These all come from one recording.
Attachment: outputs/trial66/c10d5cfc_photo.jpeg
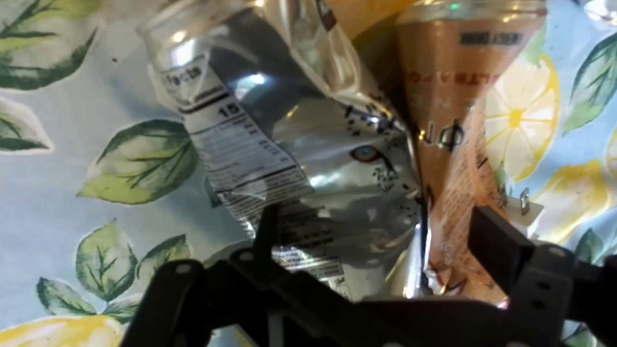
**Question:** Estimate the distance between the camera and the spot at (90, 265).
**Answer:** 163 mm

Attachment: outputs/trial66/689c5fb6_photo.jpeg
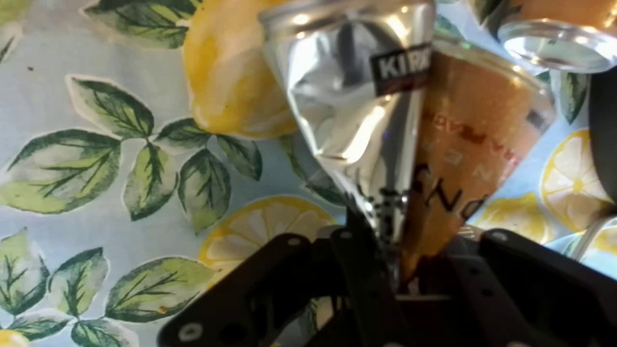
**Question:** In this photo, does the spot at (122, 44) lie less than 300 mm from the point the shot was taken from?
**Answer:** yep

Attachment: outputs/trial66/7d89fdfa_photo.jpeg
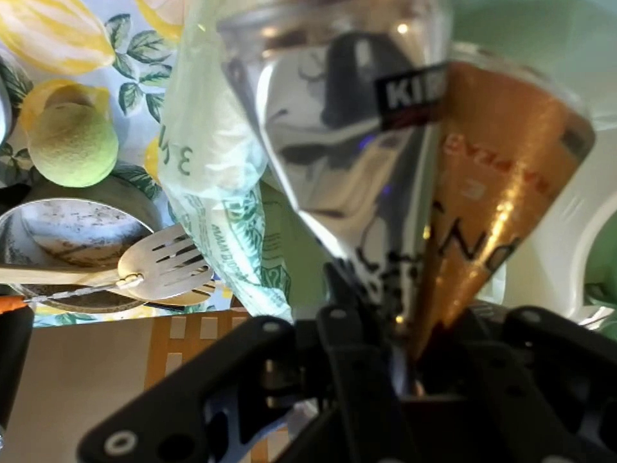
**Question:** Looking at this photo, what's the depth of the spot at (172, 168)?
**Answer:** 208 mm

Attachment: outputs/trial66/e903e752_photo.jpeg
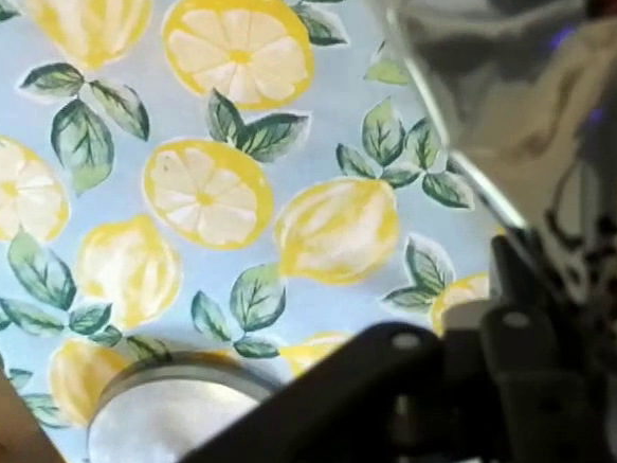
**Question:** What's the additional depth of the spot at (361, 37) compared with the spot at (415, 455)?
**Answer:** 298 mm

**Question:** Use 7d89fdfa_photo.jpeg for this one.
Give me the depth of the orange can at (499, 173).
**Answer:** 119 mm

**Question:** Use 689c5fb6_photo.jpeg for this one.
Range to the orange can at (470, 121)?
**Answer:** 103 mm

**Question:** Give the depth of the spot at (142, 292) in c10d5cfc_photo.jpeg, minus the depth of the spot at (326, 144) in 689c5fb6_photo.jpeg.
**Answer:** 68 mm

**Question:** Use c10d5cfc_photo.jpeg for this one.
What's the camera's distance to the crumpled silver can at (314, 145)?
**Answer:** 130 mm

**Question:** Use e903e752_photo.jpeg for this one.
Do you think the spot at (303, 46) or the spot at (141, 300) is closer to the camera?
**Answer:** the spot at (303, 46)

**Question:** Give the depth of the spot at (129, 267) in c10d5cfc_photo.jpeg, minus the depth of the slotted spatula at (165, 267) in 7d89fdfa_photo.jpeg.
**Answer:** -275 mm

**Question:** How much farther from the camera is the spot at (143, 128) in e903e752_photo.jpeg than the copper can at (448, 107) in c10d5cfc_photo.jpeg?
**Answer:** 334 mm

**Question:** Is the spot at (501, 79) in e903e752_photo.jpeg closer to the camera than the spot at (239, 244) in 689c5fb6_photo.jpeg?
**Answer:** yep

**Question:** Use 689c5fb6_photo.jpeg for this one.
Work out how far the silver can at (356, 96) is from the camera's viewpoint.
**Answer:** 101 mm

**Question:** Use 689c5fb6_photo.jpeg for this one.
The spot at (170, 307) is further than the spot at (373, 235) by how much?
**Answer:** 74 mm

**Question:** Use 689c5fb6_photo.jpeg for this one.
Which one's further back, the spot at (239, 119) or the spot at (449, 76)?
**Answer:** the spot at (239, 119)

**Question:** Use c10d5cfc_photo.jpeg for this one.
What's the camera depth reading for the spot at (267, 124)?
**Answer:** 122 mm

